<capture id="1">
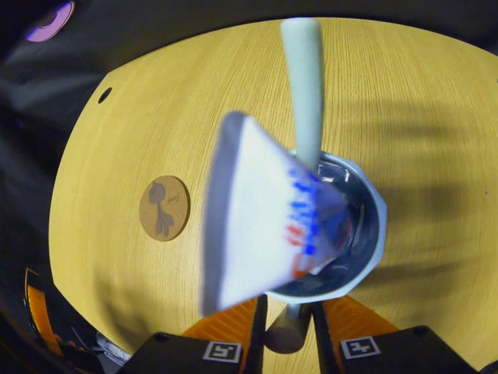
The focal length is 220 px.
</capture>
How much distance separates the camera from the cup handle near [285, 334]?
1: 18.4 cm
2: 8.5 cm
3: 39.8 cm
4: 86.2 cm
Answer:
2
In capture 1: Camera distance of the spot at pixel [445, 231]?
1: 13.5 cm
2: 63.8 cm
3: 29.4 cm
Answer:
1
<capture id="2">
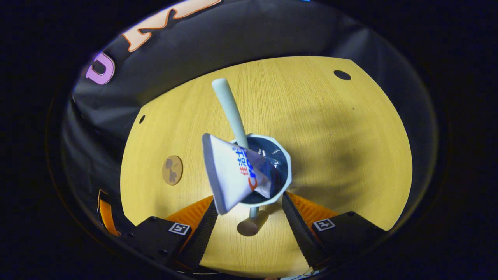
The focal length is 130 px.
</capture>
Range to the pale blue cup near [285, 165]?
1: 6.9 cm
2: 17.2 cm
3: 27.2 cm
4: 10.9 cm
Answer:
4
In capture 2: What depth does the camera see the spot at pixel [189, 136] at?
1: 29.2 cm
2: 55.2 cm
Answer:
1
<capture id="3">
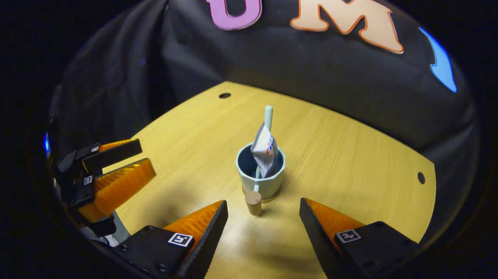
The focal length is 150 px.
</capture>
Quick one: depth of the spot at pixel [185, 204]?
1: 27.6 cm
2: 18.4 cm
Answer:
1
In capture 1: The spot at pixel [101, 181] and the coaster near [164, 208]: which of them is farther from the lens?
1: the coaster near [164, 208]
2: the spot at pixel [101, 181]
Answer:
2
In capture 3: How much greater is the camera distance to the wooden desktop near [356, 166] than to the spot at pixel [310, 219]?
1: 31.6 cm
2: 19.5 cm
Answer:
2
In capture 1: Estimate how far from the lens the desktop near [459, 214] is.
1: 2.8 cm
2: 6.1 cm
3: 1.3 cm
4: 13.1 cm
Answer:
4
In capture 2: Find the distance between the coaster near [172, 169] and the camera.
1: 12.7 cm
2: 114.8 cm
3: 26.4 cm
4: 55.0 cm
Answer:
3
